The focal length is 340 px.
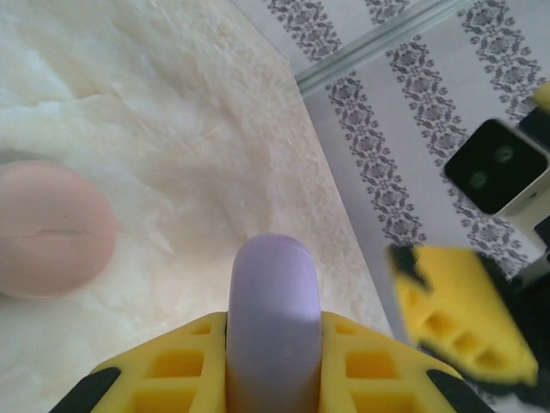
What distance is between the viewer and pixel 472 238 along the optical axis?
592mm

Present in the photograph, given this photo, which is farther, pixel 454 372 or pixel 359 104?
pixel 359 104

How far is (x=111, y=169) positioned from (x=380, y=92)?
24.43 inches

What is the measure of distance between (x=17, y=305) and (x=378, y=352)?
0.115 m

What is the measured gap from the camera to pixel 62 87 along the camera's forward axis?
162 mm

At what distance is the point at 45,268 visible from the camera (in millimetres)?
105

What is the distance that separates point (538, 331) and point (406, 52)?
0.645m

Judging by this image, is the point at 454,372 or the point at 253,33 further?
the point at 253,33

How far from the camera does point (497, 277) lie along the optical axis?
0.493 feet

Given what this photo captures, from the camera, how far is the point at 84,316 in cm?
13.0

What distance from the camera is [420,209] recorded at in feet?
2.068

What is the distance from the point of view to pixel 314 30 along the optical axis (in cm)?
59.6

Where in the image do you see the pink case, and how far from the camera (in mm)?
(48, 227), 109 mm

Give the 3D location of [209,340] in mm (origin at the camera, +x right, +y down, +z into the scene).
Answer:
(-13, 29, 74)

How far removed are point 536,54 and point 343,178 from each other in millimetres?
379

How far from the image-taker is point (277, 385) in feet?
0.204

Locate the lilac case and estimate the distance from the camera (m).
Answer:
(273,285), 0.069 m

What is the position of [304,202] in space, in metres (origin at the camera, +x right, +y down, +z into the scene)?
(0.043, -0.008, 0.417)

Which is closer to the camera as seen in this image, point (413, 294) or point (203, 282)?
point (413, 294)
